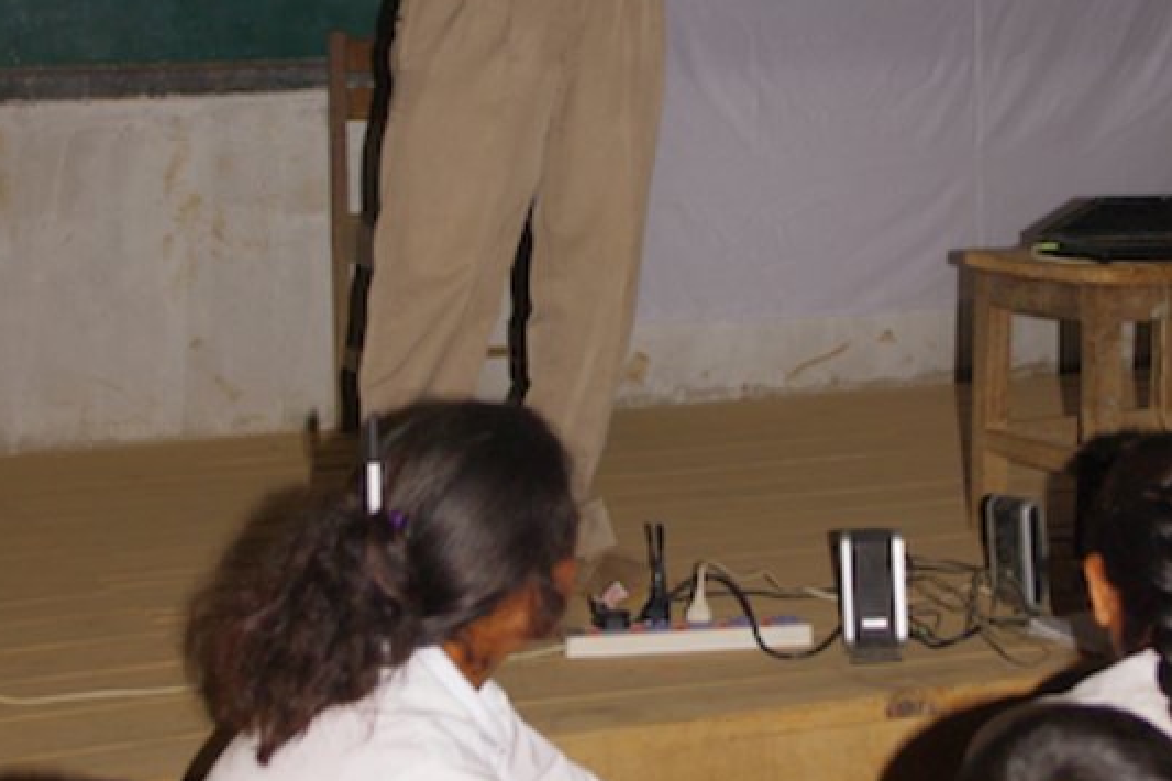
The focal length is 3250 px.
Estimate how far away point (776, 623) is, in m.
4.182
